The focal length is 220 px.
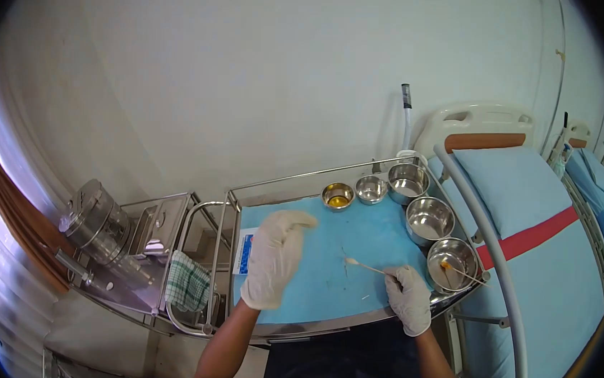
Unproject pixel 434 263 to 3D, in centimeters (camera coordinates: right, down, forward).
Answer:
(29.4, 16.1, 40.1)

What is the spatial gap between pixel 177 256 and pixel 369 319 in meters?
0.48

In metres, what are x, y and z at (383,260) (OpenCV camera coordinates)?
(0.175, 0.152, 0.433)

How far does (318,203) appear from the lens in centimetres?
58.0

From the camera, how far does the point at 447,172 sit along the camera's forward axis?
1.937ft

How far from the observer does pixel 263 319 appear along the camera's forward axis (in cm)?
38.1

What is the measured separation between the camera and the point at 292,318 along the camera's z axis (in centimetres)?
38.2

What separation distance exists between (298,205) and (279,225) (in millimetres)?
293

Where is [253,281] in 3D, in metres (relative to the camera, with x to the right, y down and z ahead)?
(-0.065, 0.125, 0.276)

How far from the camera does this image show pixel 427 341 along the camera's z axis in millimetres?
278

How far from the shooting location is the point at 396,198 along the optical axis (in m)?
0.54

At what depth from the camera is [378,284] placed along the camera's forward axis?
16.16 inches

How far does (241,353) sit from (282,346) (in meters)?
0.35

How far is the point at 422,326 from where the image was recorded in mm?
298

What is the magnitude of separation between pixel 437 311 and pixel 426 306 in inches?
12.27

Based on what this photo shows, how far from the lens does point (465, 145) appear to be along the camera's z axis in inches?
29.88

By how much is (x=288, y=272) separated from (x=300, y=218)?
8.0cm
